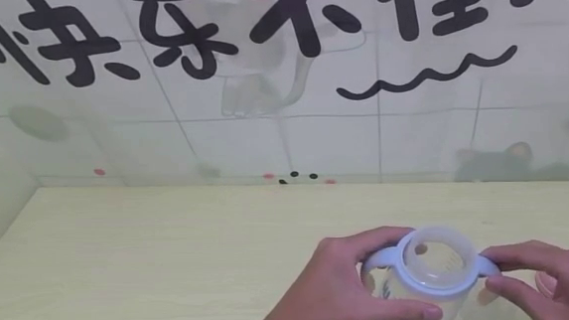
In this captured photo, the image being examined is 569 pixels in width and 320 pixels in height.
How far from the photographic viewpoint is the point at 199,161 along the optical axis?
2.203 feet

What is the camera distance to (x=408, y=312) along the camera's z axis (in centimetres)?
34.9

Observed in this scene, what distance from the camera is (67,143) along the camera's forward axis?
67.0 cm

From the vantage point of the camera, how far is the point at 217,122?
603 millimetres

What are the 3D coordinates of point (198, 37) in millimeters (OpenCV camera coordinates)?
(-85, -138, 511)

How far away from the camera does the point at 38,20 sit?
20.31 inches

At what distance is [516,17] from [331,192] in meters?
0.341

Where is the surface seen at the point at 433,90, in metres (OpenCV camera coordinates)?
(0.170, -0.089, 0.526)

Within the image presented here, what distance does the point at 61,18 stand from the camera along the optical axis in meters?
0.511

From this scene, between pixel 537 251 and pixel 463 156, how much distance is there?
0.949 feet

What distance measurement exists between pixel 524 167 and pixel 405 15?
0.304 m

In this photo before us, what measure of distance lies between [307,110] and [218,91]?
10.2 centimetres

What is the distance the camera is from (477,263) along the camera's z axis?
1.173 feet

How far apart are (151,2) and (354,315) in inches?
14.41

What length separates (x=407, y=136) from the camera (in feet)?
1.921

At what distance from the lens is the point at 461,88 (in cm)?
52.1

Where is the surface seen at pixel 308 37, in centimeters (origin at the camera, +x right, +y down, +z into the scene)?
(2.5, -13.8, 49.1)

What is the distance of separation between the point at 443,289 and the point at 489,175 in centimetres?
33.2
